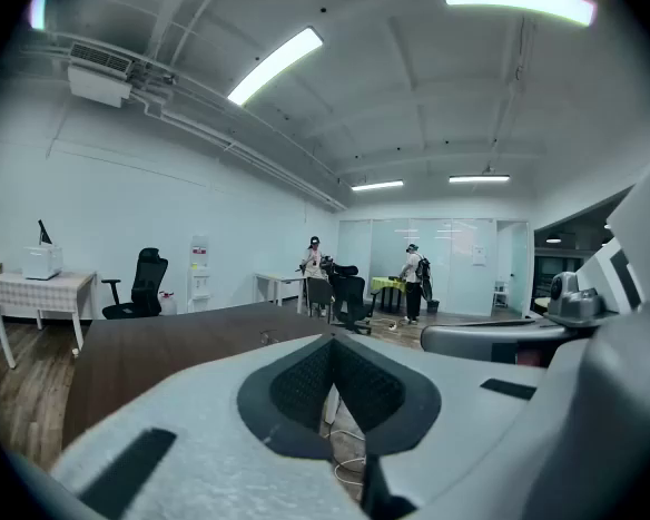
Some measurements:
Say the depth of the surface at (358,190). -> Around 4.92 metres.
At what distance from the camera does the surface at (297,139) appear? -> Around 3.09 metres.
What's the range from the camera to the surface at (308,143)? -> Around 3.29 metres.
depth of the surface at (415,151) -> Around 2.94 metres.
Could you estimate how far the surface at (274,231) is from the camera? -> Around 3.48 metres.
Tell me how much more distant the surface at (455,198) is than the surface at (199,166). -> Around 1.37 metres.
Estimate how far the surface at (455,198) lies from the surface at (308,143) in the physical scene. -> Around 3.85 metres.
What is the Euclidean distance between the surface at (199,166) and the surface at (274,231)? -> Around 1.86 metres.
